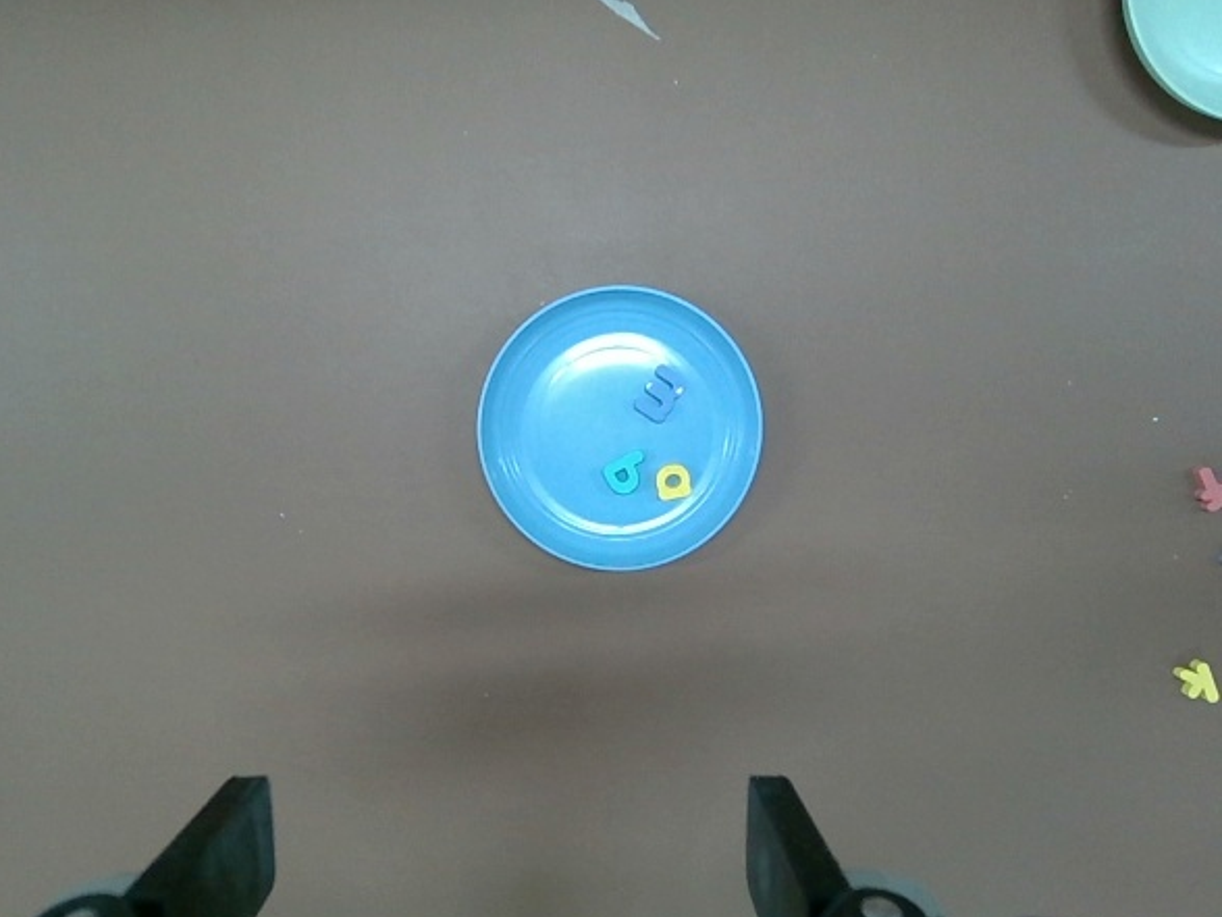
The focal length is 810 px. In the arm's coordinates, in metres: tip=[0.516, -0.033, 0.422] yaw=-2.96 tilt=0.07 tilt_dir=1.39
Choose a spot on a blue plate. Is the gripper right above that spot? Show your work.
Blue plate: pixel (620, 408)
Where the gripper would land: (563, 487)
Gap right in the image ≈ 0.042 m
Gap up in the image ≈ 0.055 m
Image right, in the arm's axes = (cos(yaw), sin(yaw)) = (cos(-2.96), sin(-2.96)) = (-0.984, -0.181)
Image up, in the arm's axes = (-sin(yaw), cos(yaw)) = (0.181, -0.984)
Move = gap right × image right + gap up × image up = 0.042 × (-0.984, -0.181) + 0.055 × (0.181, -0.984) = (-0.031, -0.062) m
Target = tip + move = (0.516, -0.033) + (-0.031, -0.062) = (0.485, -0.095) m
Distance to move = √((-0.031)² + (-0.062)²) = 0.069 m
Lined up (within 0.02 m)? 0.069 ≥ 0.02, so no
